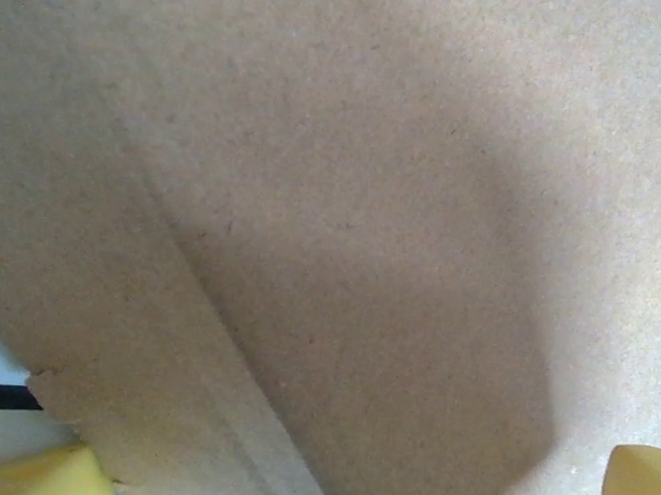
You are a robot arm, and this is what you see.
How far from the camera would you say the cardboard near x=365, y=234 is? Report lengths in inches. 2.6 in
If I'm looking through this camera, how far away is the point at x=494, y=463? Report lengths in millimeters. 89 mm
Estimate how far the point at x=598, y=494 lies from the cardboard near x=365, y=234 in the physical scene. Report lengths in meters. 0.092 m
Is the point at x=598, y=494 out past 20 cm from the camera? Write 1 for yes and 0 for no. 0
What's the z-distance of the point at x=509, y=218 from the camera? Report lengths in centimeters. 8.6 cm
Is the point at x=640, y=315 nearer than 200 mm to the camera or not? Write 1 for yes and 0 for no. 1
